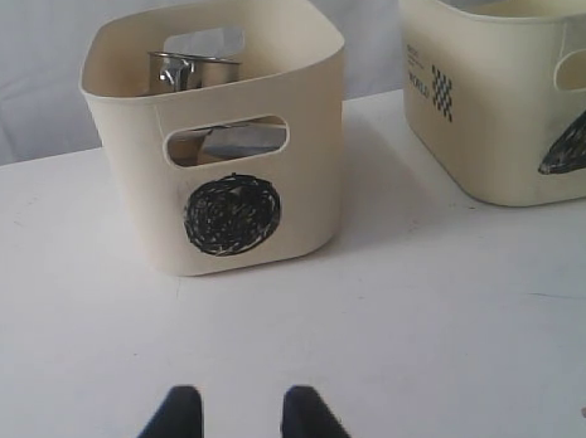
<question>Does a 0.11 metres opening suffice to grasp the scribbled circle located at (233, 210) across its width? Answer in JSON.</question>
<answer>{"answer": true}</answer>
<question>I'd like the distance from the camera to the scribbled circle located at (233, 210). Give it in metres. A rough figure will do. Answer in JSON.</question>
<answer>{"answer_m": 0.43}</answer>
